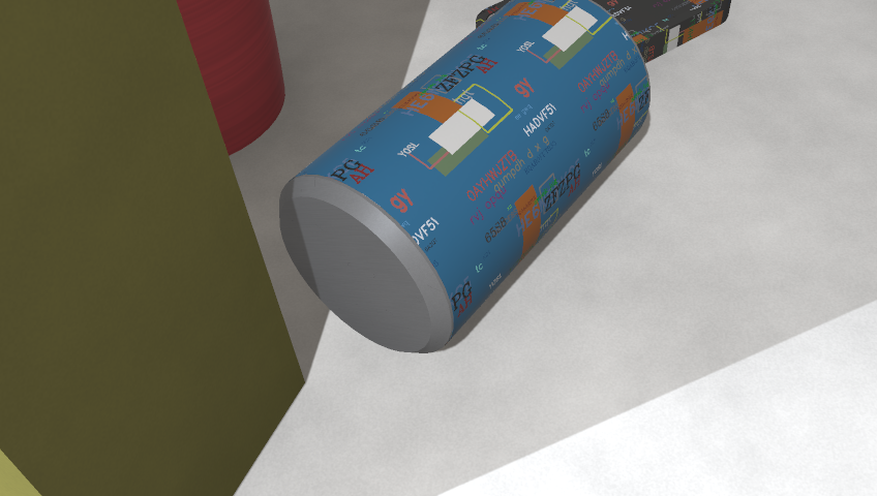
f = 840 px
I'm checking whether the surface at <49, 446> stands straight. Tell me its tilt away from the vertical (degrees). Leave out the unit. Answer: 0
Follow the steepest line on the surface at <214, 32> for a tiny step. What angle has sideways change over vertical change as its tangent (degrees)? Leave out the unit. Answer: 1
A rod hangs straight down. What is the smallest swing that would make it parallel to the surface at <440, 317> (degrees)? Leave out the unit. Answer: 2
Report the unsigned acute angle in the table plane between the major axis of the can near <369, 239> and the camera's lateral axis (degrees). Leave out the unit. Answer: 52
